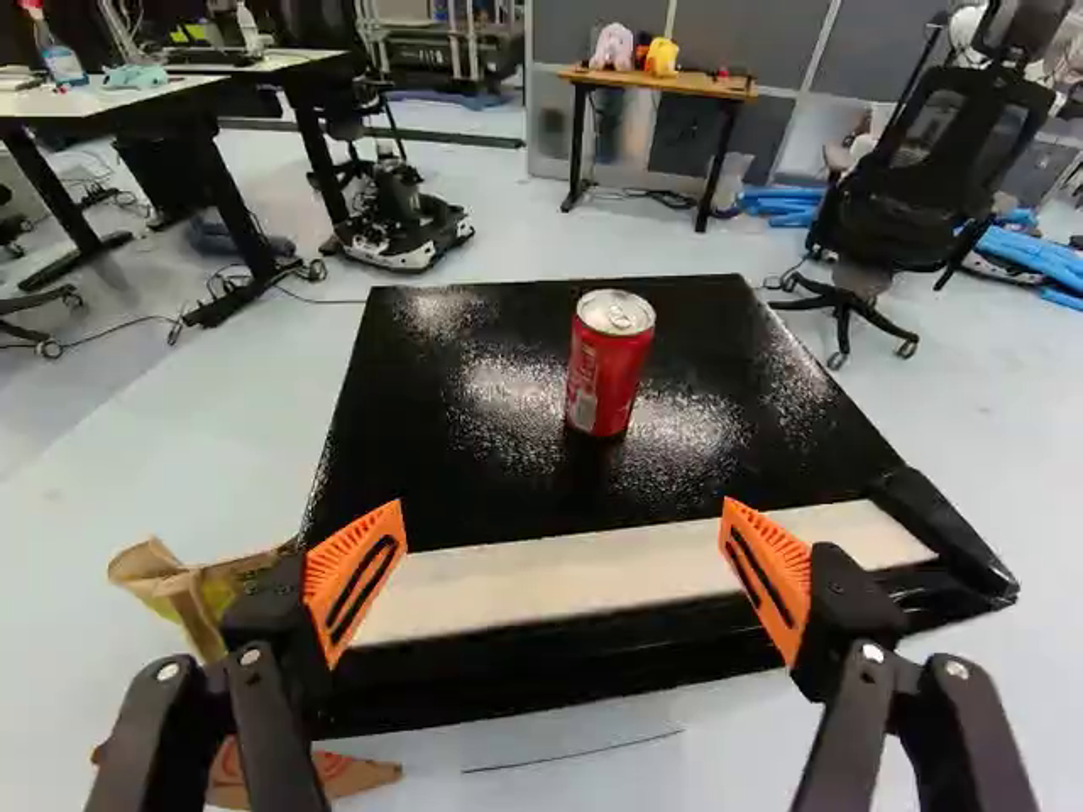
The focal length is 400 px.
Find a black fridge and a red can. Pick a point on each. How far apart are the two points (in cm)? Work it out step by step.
Black fridge: pixel (444, 415), depth ≈ 34.2 cm
Red can: pixel (610, 362), depth ≈ 27.8 cm
Gap in the image plane ≈ 13.7 cm
Depth gap = 34.2 - 27.8 = 6.4 cm
Straight-line distance = √(gap in the image plane² + depth gap²) = √(13.7² + 6.4²) = 15.1 cm
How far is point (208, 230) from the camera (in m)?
2.09
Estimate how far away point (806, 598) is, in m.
0.12
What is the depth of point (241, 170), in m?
2.93
